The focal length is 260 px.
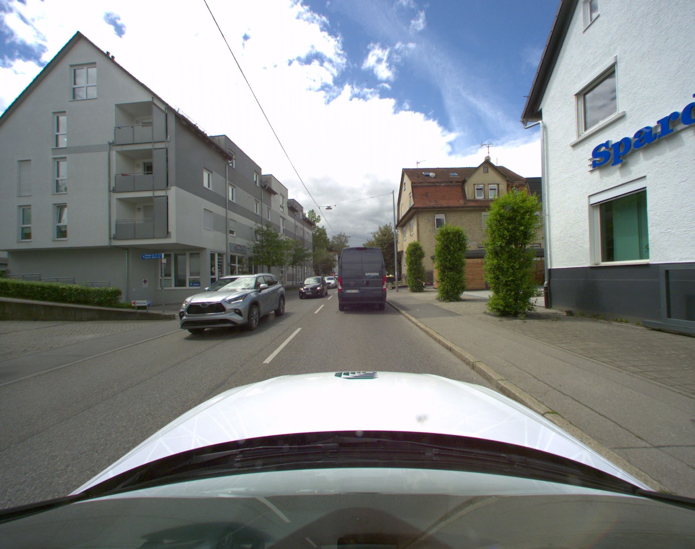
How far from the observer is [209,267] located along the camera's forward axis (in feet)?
60.4

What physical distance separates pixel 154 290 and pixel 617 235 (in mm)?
24890

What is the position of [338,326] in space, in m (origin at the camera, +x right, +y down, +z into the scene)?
(-0.41, 1.60, 7.84)

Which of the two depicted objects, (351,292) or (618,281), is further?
(351,292)

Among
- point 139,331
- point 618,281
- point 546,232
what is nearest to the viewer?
point 618,281

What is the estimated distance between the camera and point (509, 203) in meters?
7.78

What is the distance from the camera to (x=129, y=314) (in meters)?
10.5

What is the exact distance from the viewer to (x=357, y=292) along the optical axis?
1062 centimetres

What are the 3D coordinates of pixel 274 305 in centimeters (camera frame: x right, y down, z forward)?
(-291, 121, 970)

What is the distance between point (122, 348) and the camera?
6279mm

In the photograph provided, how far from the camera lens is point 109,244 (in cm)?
1571

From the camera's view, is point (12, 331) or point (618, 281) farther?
point (12, 331)

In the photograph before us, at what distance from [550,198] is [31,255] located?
29697 mm

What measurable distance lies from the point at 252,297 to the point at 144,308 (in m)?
8.92

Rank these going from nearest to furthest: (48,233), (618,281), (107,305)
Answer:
(618,281)
(107,305)
(48,233)

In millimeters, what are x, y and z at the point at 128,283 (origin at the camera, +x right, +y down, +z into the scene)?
(-14425, 671, 16765)

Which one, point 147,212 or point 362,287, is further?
point 147,212

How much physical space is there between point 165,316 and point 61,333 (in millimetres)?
2795

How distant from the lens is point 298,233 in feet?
130

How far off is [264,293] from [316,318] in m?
2.04

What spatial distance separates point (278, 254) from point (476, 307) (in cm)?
1753

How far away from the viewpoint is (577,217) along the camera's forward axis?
769 cm

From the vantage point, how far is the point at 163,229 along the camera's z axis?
1544 cm
